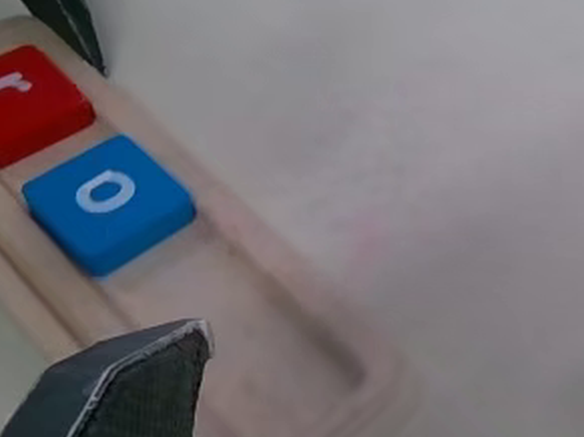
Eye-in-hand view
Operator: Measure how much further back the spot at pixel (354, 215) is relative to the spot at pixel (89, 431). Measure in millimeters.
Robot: around 139 millimetres
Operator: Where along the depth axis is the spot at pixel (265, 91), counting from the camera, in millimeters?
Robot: around 240 millimetres
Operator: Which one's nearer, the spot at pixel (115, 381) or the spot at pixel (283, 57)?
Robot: the spot at pixel (115, 381)
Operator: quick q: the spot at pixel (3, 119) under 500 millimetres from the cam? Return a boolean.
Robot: true
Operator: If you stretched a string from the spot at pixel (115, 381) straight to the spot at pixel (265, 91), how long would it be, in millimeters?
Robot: around 171 millimetres
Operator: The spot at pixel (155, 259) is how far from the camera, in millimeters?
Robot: around 205 millimetres
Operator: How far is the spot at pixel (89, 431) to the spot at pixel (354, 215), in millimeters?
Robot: around 144 millimetres
